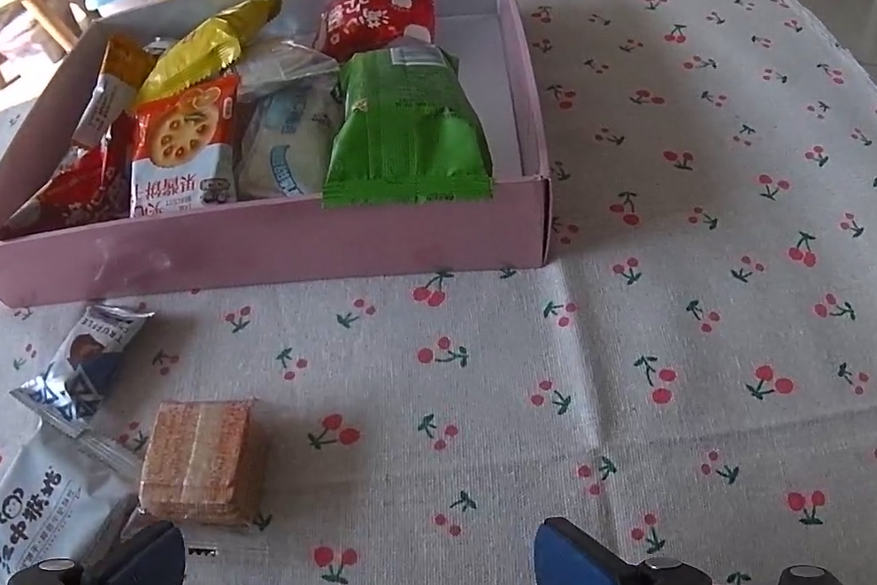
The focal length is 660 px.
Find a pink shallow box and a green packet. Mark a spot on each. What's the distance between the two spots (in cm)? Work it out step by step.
Pink shallow box: pixel (257, 241), depth ≈ 23.7 cm
Green packet: pixel (410, 142), depth ≈ 20.6 cm
Difference in the image plane ≈ 6.0 cm
Depth difference = 23.7 - 20.6 = 3.1 cm
Distance = sqrt(difference in the image plane^2 + depth difference^2) = sqrt(6.0^2 + 3.1^2) = 6.8 cm
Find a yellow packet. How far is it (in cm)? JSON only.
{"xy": [213, 45], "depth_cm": 26.9}
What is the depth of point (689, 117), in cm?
26.1
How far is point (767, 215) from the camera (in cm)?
22.5
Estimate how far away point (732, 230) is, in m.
0.225
